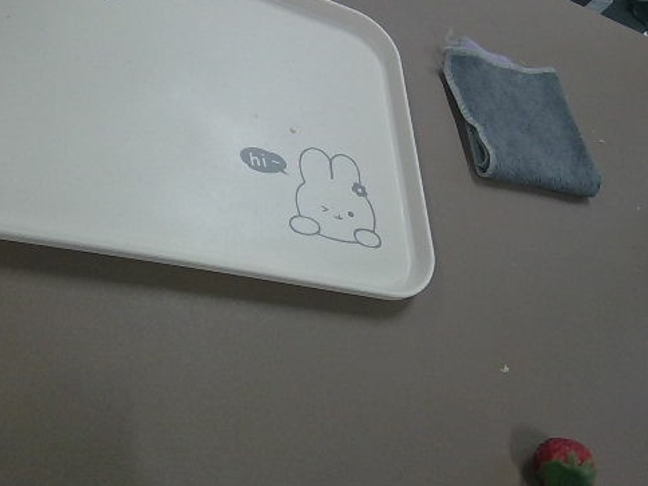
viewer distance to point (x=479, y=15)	55.5 cm.
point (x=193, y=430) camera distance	26.7 cm.
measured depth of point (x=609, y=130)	57.3 cm.
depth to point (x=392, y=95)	43.6 cm.
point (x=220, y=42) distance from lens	38.2 cm.
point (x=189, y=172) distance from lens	32.7 cm.
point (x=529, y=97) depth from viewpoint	51.1 cm.
